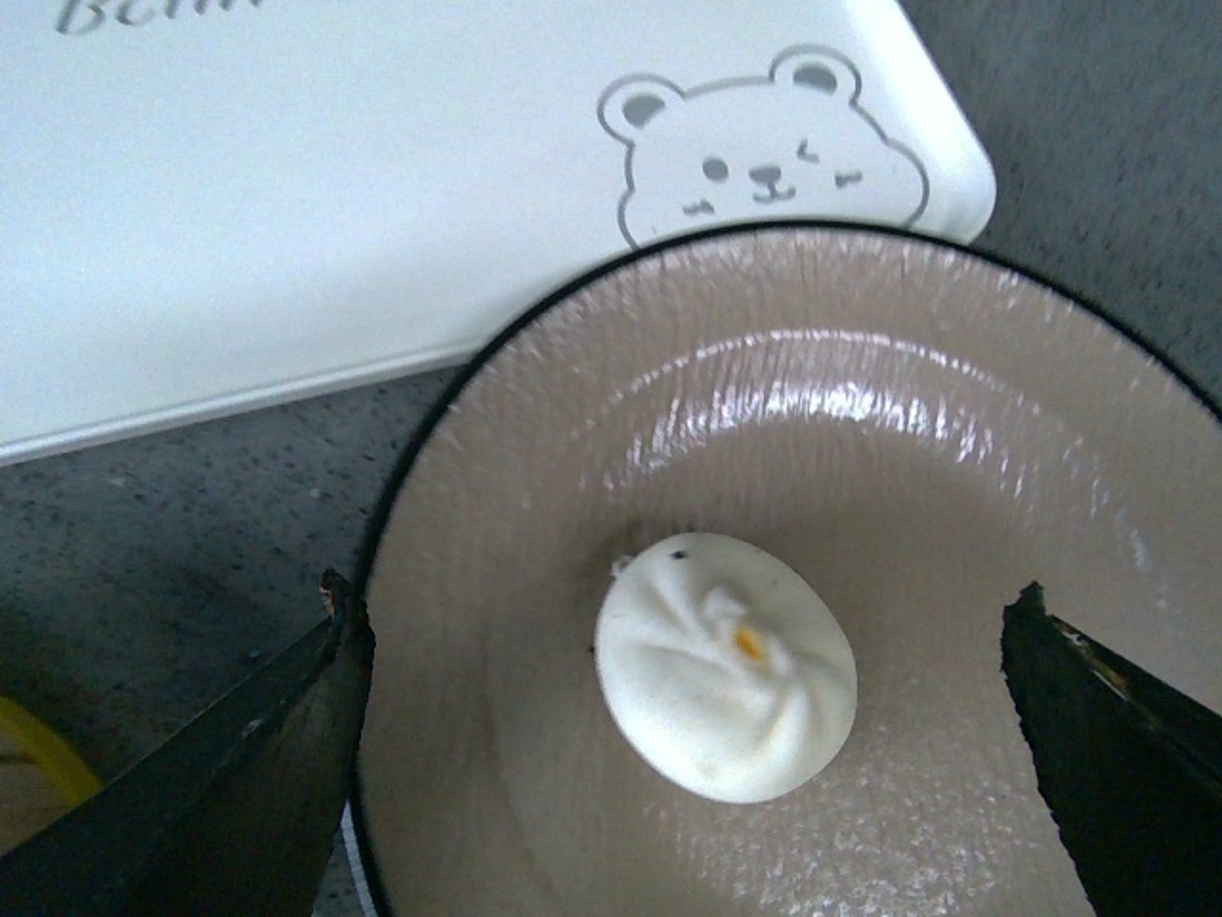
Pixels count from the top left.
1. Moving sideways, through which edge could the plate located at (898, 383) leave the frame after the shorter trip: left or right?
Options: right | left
right
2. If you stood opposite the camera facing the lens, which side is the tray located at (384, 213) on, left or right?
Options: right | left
right
